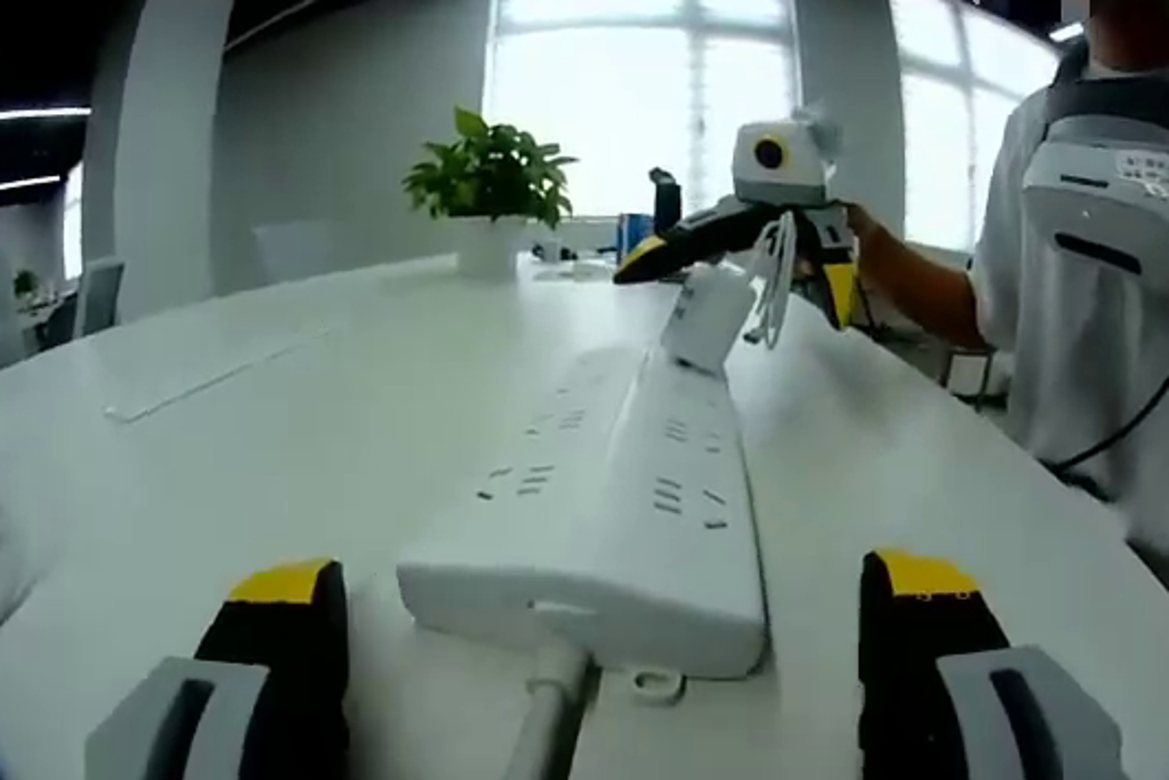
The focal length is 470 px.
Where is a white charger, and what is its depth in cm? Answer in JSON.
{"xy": [705, 318], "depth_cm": 26.0}
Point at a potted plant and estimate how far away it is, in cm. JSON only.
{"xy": [492, 177], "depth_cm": 87.5}
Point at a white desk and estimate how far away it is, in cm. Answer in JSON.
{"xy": [263, 437], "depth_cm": 21.1}
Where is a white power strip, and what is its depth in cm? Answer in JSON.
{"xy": [604, 481], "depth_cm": 12.4}
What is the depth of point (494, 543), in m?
0.099
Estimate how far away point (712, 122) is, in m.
2.302
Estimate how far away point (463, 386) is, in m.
0.302
